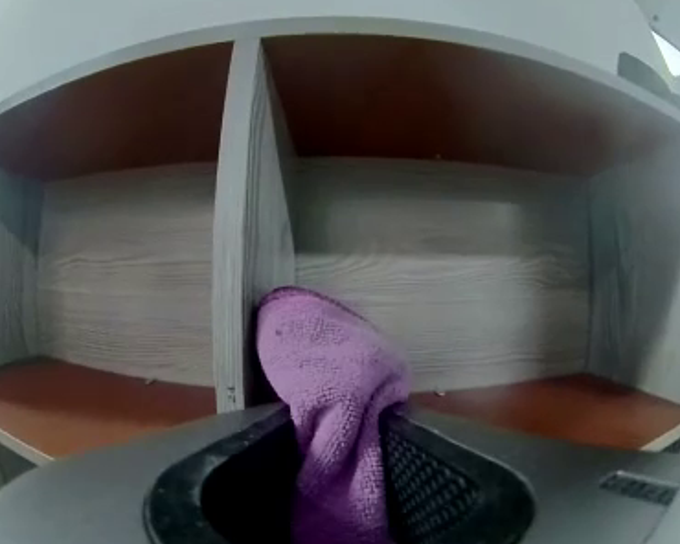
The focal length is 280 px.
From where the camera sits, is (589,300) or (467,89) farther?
(589,300)

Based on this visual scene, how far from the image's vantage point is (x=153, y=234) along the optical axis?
222mm

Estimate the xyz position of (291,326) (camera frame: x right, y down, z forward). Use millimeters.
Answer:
(-17, 19, 96)

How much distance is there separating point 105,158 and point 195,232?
0.11 meters

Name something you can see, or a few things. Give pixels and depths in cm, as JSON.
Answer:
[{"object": "white divider", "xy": [238, 217], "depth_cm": 9.5}, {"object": "cloth", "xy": [337, 436], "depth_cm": 7.8}]

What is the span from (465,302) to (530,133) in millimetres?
145

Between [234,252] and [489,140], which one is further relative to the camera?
[489,140]

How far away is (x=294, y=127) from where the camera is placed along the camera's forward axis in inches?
6.92

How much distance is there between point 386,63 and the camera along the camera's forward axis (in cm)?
11.3

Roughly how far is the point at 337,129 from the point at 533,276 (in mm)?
218

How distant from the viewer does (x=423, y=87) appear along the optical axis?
0.428ft

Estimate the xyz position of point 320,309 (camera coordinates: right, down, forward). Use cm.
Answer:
(-0.7, 1.4, 10.0)

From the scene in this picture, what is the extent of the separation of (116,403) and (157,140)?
0.667ft

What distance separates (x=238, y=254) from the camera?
0.09 meters

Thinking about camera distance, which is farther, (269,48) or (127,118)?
(127,118)

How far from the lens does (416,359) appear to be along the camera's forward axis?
226 millimetres

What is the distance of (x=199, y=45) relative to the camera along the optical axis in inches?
3.67

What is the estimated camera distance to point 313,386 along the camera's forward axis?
0.268ft
